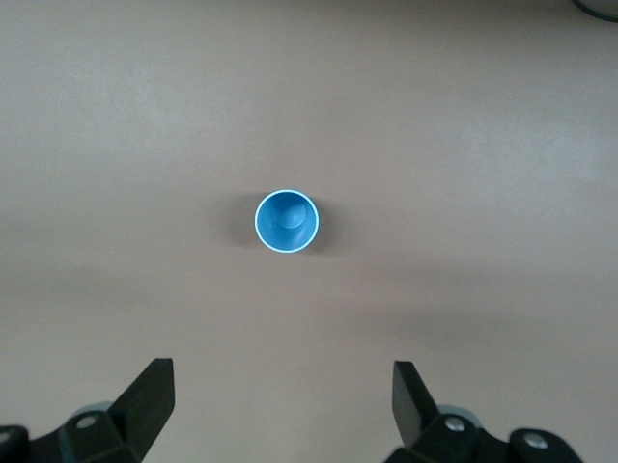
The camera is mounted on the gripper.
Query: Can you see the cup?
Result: yep
